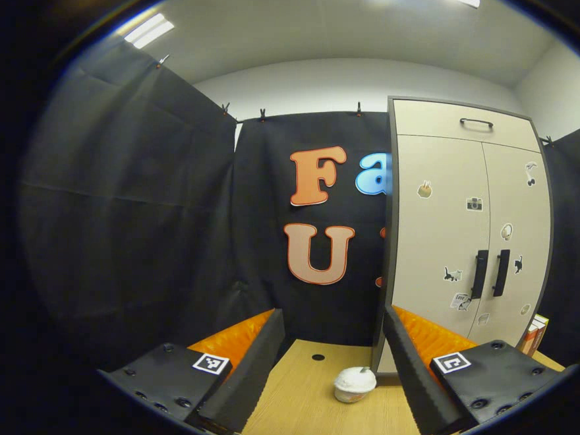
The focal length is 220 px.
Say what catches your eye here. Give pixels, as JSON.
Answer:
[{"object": "small white cup", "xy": [354, 384]}]

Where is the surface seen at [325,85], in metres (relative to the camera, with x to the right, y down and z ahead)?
(0.270, -1.464, 1.664)

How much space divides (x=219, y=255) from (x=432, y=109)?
1.073 metres

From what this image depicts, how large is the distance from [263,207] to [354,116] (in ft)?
2.495

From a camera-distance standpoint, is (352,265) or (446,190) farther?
(352,265)

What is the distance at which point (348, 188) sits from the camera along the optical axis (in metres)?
0.972

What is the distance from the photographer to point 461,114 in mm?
402

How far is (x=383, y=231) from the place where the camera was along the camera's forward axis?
34.69 inches

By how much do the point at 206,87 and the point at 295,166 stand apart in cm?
234.2

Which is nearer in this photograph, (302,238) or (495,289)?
(495,289)

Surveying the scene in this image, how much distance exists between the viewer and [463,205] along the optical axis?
0.399 metres

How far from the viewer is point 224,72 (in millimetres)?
2158

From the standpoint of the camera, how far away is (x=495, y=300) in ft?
1.060

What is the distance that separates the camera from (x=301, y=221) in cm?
104.8

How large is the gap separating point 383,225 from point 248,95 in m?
2.080

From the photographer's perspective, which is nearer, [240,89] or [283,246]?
[283,246]

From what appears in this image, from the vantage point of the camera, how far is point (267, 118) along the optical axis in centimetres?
118.1

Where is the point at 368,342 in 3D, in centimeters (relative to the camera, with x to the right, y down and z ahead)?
(39.0, 78.9, 91.1)
